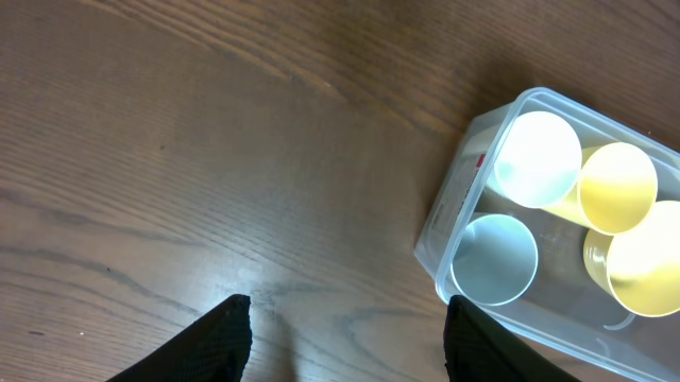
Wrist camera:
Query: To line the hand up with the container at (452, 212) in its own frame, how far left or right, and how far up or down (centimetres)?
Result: It's 9.4 centimetres right and 7.4 centimetres down.
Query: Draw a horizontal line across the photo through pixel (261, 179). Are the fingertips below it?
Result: Yes.
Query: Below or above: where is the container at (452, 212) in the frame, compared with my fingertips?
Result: The container at (452, 212) appears above the fingertips in the frame.
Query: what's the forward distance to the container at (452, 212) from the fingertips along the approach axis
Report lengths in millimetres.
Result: 187 millimetres along the approach axis.
